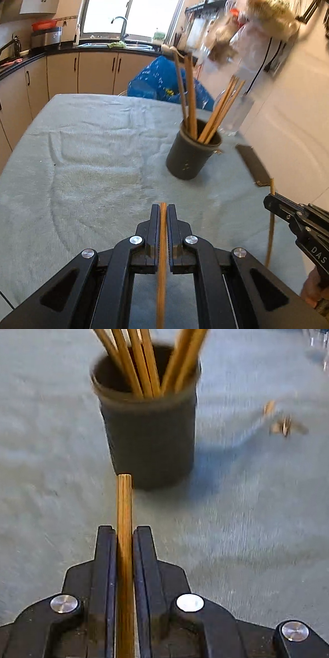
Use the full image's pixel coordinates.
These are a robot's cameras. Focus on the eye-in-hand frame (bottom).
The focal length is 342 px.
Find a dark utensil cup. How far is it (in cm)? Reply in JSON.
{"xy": [150, 429], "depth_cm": 24.4}
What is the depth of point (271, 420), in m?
0.33
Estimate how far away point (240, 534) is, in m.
0.25
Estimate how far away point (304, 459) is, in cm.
28.8
